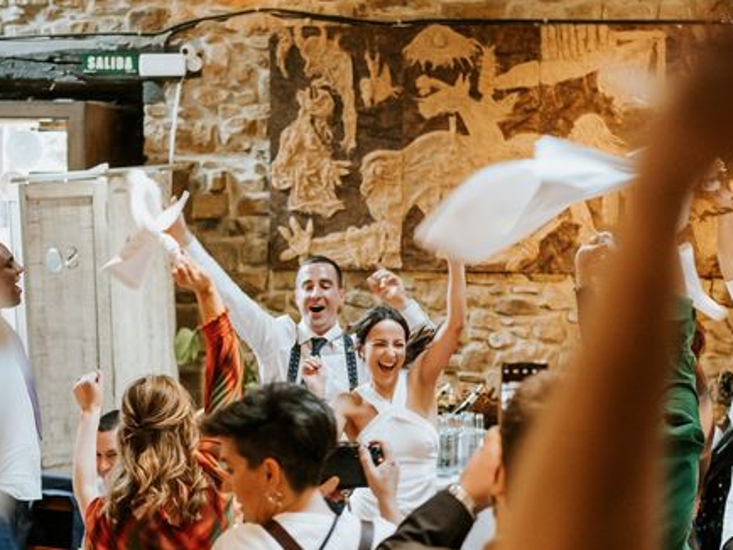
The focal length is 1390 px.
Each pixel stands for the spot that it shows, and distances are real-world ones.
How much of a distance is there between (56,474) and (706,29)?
6.57 metres

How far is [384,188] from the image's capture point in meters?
7.67

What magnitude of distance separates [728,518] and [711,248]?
8.15 ft

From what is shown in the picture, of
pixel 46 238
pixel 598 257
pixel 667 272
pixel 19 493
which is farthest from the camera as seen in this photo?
pixel 46 238

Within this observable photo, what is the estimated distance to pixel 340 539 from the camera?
9.24ft

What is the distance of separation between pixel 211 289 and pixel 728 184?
201cm

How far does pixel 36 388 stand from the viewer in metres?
7.28

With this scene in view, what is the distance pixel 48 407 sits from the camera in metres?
7.46

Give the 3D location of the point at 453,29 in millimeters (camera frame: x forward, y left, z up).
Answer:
(7652, -477, 1346)

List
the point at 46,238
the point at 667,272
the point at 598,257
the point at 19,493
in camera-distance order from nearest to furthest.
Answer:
the point at 667,272 < the point at 598,257 < the point at 19,493 < the point at 46,238

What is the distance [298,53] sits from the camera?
7766mm

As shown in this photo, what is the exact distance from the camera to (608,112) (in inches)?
296

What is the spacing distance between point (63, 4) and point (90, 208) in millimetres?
1392

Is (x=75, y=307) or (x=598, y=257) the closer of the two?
(x=598, y=257)

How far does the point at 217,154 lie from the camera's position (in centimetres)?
792

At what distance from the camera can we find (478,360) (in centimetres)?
776

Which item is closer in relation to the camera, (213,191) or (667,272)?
(667,272)

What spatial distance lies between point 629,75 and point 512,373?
254 inches

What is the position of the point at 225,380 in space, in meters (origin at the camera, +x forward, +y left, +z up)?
(3.90, 0.40, -0.30)

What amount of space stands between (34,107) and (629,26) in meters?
3.29

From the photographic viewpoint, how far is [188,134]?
794 centimetres

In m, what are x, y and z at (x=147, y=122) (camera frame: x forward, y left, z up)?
(7.96, 1.24, 0.87)

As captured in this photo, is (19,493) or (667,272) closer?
(667,272)
